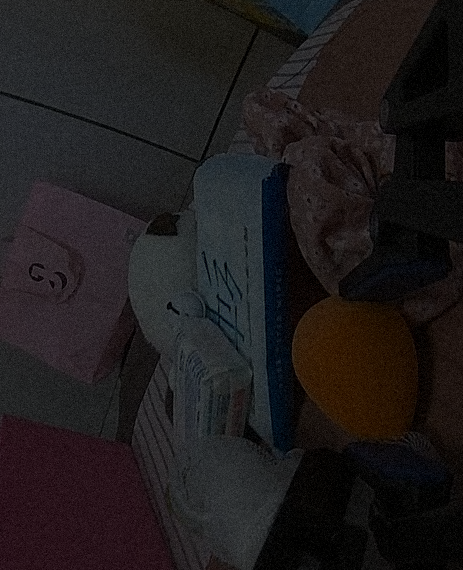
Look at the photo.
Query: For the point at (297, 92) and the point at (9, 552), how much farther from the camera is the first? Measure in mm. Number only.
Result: 132
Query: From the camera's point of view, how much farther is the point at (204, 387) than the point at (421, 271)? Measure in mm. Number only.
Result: 102
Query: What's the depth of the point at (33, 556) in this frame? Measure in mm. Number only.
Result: 226
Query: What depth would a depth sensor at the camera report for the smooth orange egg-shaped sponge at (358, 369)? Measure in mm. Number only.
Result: 143
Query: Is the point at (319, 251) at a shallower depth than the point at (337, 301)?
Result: nope
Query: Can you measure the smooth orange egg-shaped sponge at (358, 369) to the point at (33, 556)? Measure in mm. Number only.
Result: 199
